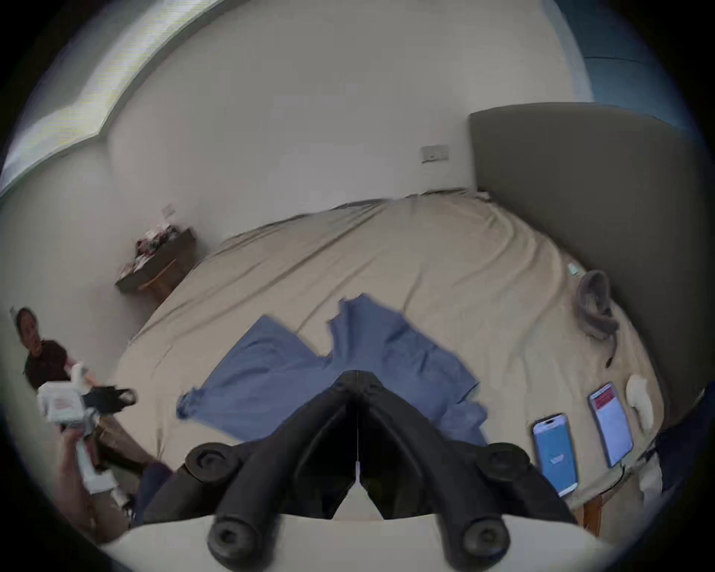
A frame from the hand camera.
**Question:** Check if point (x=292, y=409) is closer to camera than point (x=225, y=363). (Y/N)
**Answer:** Y

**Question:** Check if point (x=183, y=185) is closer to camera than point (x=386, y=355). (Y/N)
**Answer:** N

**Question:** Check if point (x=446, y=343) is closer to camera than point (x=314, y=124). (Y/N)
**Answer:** Y

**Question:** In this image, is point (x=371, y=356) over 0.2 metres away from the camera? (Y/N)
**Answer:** Y

